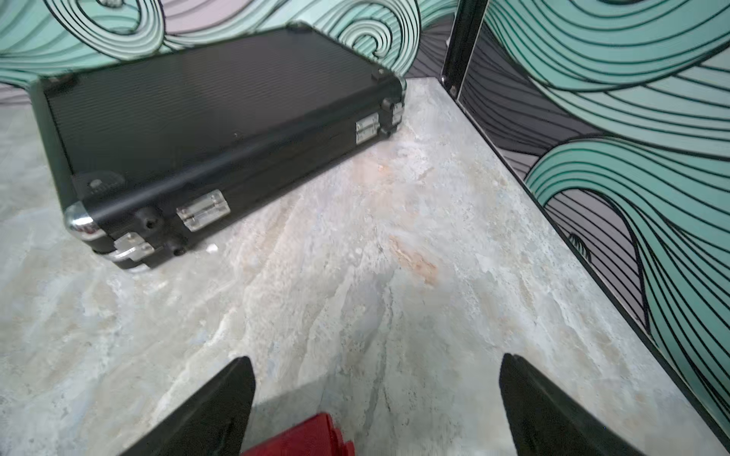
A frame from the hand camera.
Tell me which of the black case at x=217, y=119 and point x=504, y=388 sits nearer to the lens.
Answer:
Point x=504, y=388
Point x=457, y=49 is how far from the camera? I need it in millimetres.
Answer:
436 millimetres
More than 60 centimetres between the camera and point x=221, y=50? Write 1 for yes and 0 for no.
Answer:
0
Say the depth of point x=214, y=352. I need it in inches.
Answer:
6.6 inches
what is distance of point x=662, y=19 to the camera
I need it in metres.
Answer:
0.195 metres
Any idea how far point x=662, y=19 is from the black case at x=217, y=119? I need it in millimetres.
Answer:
362 millimetres
